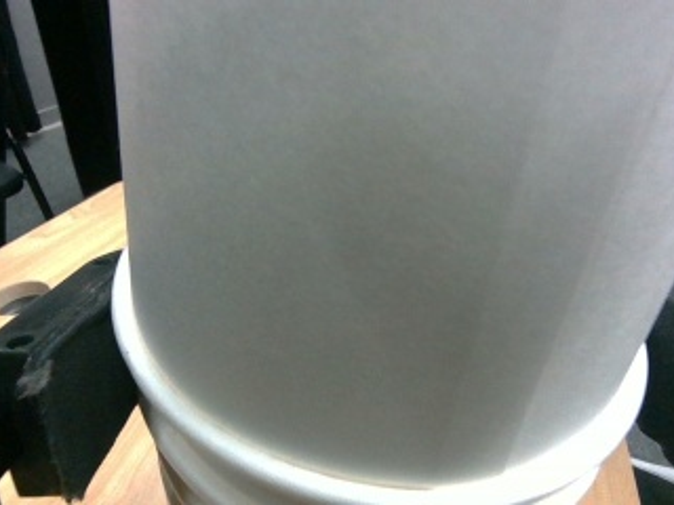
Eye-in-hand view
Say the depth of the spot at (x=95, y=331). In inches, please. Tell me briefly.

The depth is 2.8 inches.

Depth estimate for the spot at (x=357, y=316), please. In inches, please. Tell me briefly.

That's 1.9 inches.

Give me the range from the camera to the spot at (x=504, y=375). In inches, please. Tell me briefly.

Close to 2.0 inches.

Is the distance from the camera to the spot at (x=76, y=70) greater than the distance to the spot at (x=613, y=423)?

Yes.

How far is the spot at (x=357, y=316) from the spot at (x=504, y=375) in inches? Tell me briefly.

Straight line: 0.7 inches.

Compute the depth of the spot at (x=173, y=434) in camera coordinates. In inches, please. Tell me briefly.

I'd estimate 2.5 inches.

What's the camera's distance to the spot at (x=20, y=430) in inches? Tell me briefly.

2.4 inches, roughly.

